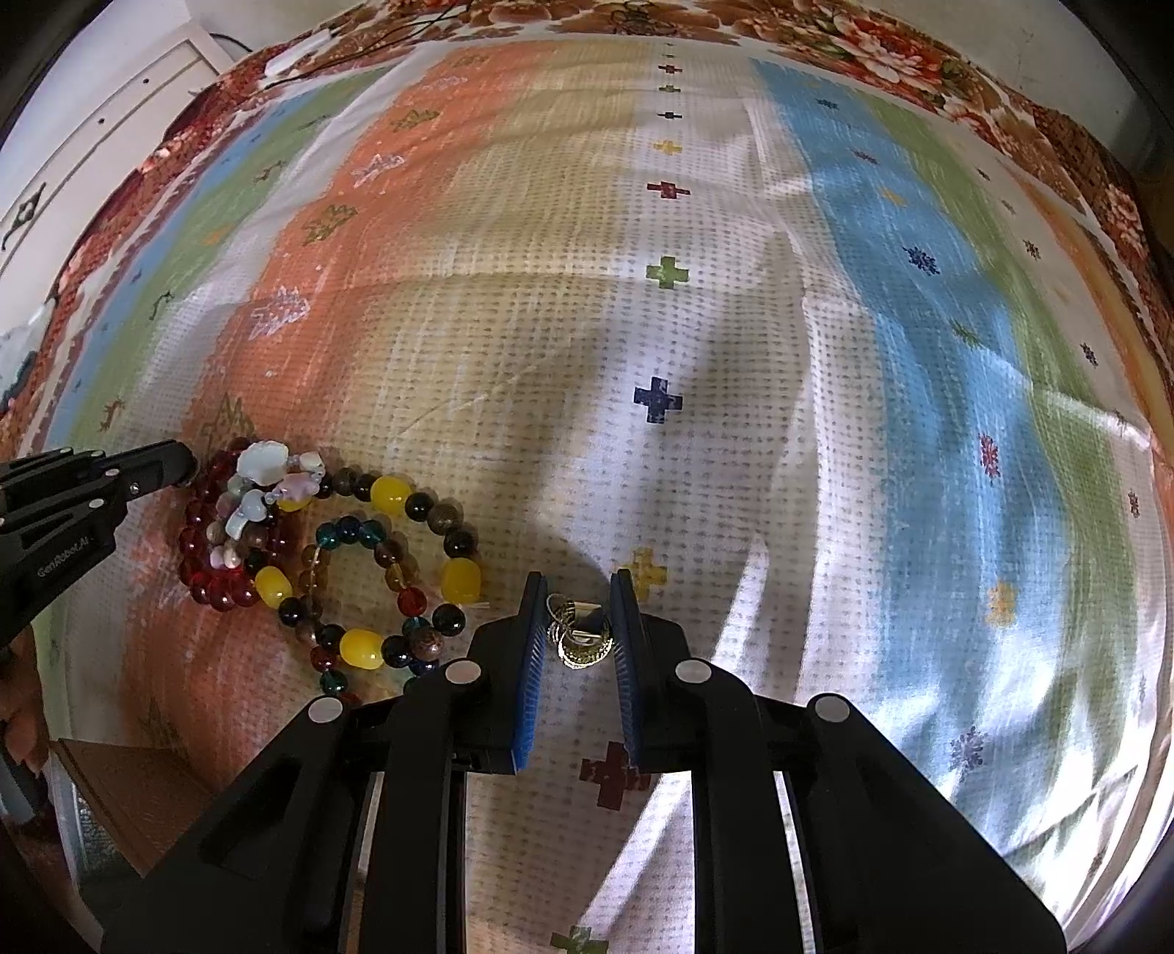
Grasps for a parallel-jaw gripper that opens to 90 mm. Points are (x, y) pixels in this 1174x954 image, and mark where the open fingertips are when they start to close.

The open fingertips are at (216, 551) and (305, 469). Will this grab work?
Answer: No

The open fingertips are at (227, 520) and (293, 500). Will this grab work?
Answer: No

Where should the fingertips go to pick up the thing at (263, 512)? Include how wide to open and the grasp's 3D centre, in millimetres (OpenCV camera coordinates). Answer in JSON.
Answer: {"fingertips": [[247, 473], [271, 551]], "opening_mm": 32, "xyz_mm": [-110, 10, 122]}

